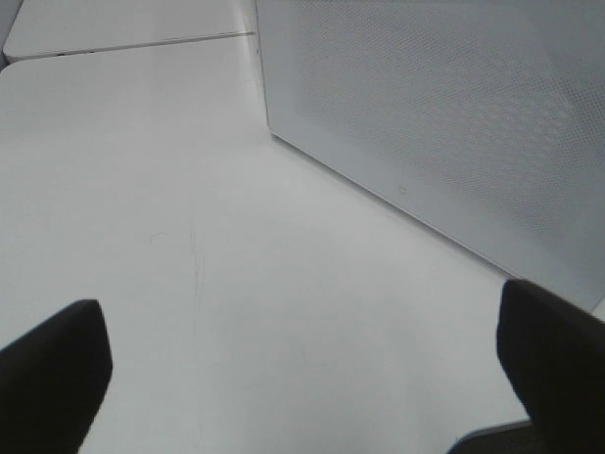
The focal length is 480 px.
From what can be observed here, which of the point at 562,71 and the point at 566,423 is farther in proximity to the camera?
the point at 562,71

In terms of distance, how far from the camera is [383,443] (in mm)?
341

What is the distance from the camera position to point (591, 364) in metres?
0.088

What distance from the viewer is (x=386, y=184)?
449mm

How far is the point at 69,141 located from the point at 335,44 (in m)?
0.342

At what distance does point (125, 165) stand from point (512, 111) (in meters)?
0.393

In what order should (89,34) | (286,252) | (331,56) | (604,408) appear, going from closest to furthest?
(604,408) → (331,56) → (286,252) → (89,34)

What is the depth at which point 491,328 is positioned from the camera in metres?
0.391

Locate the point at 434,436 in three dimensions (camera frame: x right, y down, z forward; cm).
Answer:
(9.1, 14.4, 34.2)

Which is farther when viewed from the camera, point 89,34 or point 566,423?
point 89,34

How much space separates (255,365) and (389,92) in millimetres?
234

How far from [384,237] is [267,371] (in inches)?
6.41

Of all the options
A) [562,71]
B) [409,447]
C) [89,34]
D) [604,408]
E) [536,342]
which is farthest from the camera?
[89,34]

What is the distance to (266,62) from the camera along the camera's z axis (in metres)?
0.462

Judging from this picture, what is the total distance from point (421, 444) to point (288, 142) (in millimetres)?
321

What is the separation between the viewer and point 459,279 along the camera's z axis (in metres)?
0.420

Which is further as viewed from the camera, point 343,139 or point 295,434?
point 343,139

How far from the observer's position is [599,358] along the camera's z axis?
8.6cm

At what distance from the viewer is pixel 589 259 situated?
32.8 centimetres

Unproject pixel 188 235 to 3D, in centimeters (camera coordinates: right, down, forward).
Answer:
(-10.9, 0.8, 46.1)

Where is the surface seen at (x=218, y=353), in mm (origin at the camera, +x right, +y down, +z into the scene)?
(-66, 99, 386)

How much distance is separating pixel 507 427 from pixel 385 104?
25.1 cm

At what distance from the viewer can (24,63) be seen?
65.8 cm
